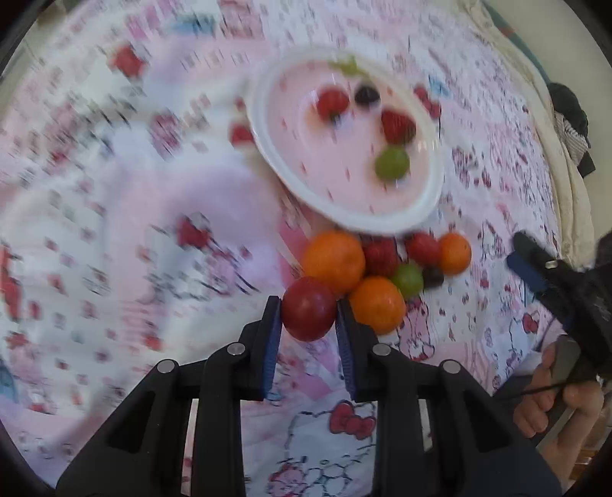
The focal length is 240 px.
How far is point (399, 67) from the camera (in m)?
0.22
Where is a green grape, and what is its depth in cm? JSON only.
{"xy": [409, 281], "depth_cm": 17.4}
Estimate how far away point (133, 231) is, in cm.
11.7
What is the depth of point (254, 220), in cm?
15.5
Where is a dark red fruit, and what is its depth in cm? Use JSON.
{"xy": [308, 308], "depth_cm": 10.8}
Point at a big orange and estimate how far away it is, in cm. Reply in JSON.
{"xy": [333, 261], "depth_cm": 14.9}
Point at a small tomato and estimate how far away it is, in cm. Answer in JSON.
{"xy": [422, 249], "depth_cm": 19.2}
